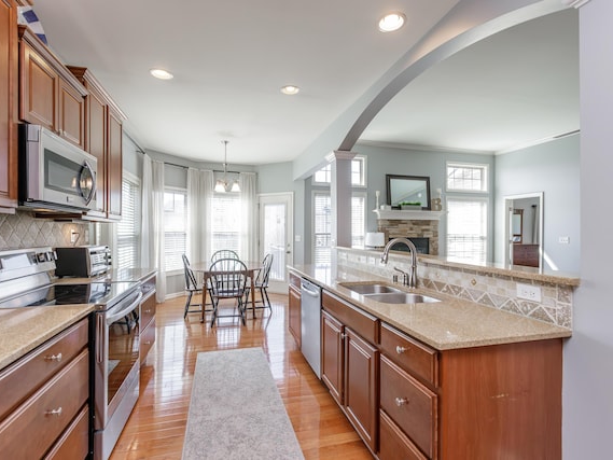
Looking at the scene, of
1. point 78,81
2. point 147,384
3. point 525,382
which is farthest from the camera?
point 147,384

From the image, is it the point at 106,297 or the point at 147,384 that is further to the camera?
the point at 147,384

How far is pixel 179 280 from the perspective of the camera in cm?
592

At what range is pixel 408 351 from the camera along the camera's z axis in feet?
4.65

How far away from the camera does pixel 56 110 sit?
1.93 metres

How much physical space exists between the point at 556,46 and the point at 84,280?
4.40 meters

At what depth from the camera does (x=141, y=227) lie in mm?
4997

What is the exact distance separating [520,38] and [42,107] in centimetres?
350

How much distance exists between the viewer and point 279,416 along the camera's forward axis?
2.23 m

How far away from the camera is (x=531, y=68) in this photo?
3.22 m

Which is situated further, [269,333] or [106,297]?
[269,333]

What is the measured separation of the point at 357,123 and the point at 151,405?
10.1 feet

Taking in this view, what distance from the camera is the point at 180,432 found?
206 cm

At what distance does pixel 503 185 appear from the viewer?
21.8 feet

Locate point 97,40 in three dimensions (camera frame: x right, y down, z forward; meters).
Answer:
(-1.48, -1.35, 2.26)

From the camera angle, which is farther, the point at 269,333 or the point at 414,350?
the point at 269,333

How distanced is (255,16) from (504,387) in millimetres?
2406

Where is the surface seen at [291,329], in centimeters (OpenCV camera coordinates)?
(-17, 111, 360)

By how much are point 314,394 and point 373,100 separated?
2.58m

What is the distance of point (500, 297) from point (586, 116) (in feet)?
3.02

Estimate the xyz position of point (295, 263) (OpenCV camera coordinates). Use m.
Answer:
(-0.21, 0.65, 6.26)

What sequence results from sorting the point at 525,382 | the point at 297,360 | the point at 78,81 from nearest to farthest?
1. the point at 525,382
2. the point at 78,81
3. the point at 297,360

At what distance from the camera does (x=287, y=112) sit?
12.3ft
